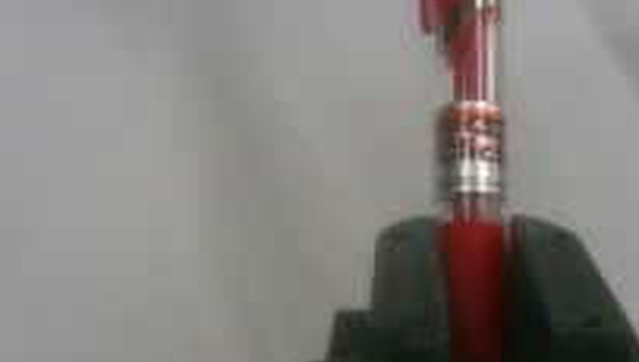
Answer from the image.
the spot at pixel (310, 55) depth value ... 0.207 metres
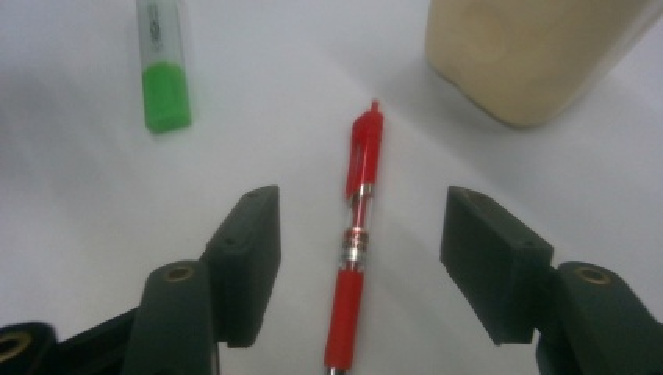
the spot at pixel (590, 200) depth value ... 0.165 metres
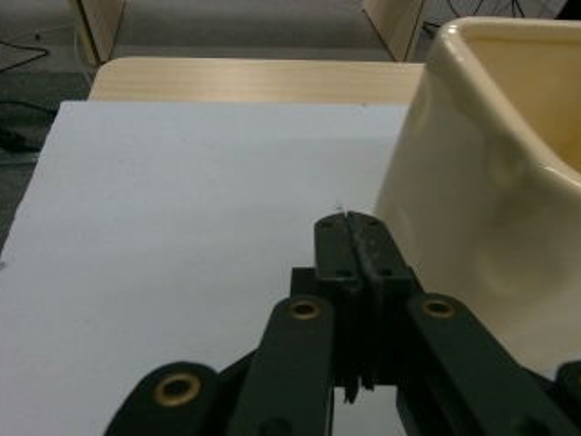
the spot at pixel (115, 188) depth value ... 0.213 metres
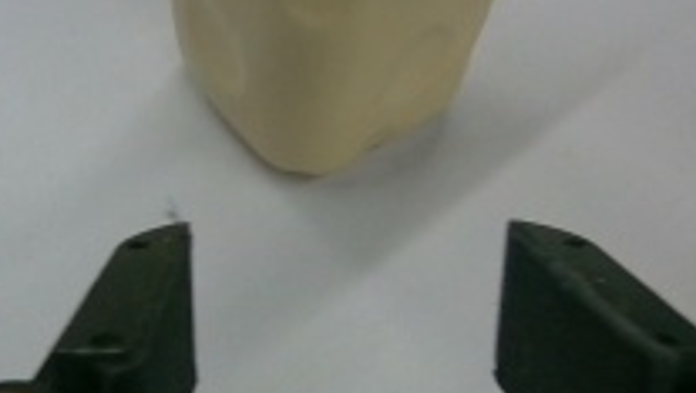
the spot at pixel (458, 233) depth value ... 0.247 metres
